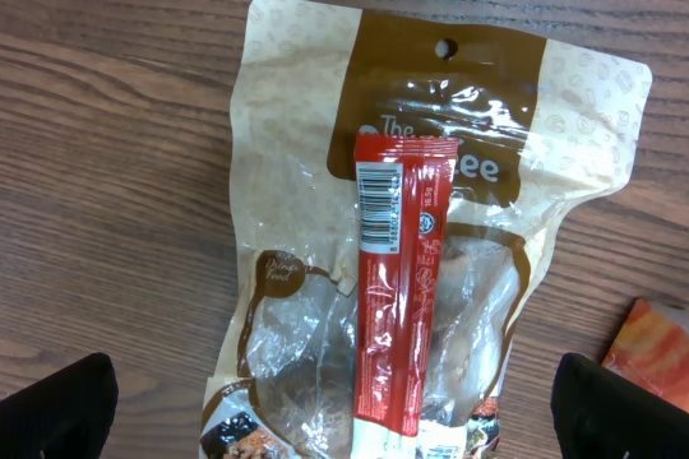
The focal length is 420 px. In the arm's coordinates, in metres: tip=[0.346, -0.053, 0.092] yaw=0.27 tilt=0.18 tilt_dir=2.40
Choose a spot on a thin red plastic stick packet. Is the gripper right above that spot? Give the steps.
Thin red plastic stick packet: pixel (406, 165)
Spot straight below the gripper: (342, 262)
Gap right in the image ≈ 0.021 m
Gap up in the image ≈ 0.040 m
Image right, in the arm's axes = (cos(yaw), sin(yaw)) = (cos(0.27), sin(0.27)) = (0.964, 0.267)
Image up, in the arm's axes = (-sin(yaw), cos(yaw)) = (-0.267, 0.964)
Move = gap right · image right + gap up · image up = 0.021 · (0.964, 0.267) + 0.040 · (-0.267, 0.964) = (0.010, 0.044) m
Target = tip + move = (0.346, -0.053) + (0.010, 0.044) = (0.356, -0.009) m
Length of the move = √(0.010² + 0.044²) = 0.045 m
Lined up (within 0.02 m)? 0.045 ≥ 0.02, so no
